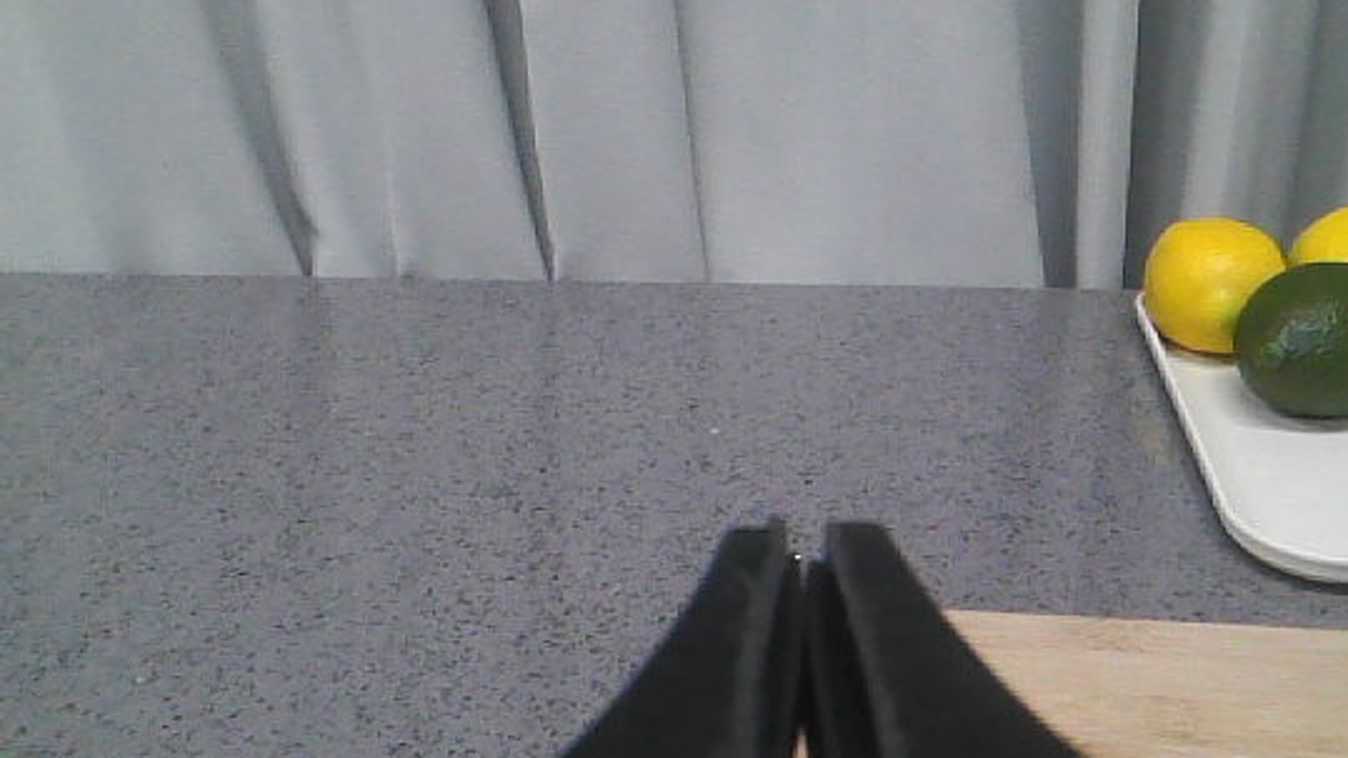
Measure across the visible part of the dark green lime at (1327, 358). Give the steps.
Real size ≈ 6.4 cm
Endpoints: (1327, 263), (1327, 416)
Apparent size = 416 - 263 = 153 px
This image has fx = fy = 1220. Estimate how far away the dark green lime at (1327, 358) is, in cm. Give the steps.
Depth = focal length * real size / apparent size = 1220 * 6.4 / 153 = 51.0 cm
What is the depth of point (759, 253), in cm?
70.0
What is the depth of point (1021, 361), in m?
0.600
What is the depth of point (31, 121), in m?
0.683
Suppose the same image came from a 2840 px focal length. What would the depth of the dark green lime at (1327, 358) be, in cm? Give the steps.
Depth = focal length * real size / apparent size = 2840 * 6.4 / 153 = 118.8 cm
